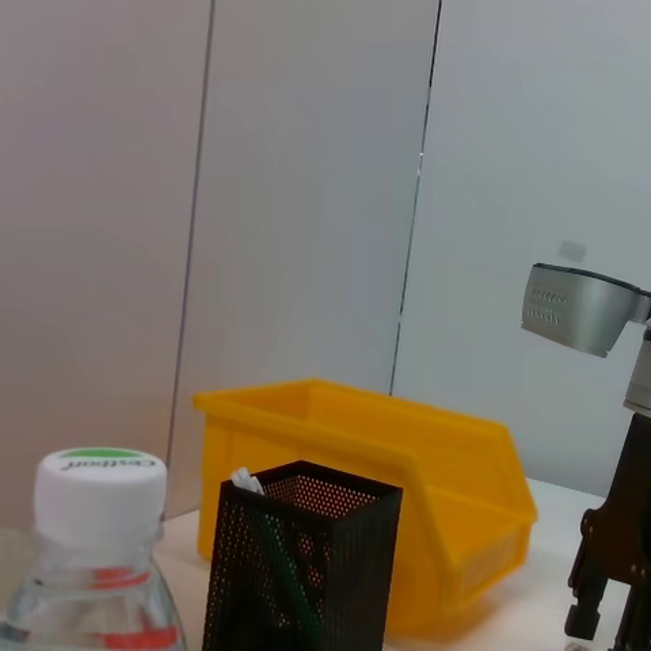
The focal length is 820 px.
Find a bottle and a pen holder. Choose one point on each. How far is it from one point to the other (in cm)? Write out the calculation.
Bottle: pixel (95, 593), depth ≈ 21.3 cm
Pen holder: pixel (303, 556), depth ≈ 40.8 cm
Gap in the image plane ≈ 5.1 cm
Depth gap = 40.8 - 21.3 = 19.5 cm
Distance = √(gap in the image plane² + depth gap²) = √(5.1² + 19.5²) = 20.2 cm
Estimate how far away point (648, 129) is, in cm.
90.9
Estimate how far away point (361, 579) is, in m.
0.43
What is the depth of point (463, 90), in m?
0.97
